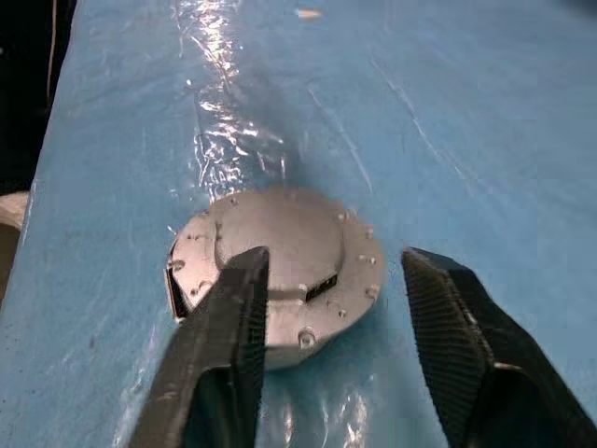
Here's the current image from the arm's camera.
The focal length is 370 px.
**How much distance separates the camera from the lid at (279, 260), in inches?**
Approximately 5.6in.

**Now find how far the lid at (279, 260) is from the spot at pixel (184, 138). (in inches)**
Close to 7.5in.

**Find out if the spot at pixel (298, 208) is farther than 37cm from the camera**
No

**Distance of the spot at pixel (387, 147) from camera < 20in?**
Yes

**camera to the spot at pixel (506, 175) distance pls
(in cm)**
The spot at pixel (506, 175) sits about 24.5cm away.

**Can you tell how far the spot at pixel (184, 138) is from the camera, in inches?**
Somewhere near 11.5in.

